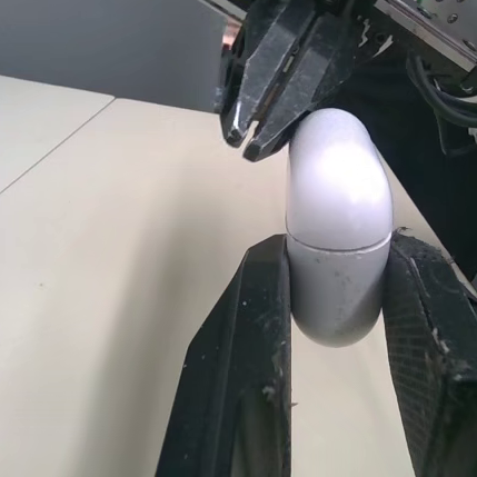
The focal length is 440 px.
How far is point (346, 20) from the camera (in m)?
0.129
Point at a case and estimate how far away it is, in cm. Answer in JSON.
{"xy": [337, 211], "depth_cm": 7.7}
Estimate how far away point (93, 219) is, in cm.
33.7
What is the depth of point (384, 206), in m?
0.081
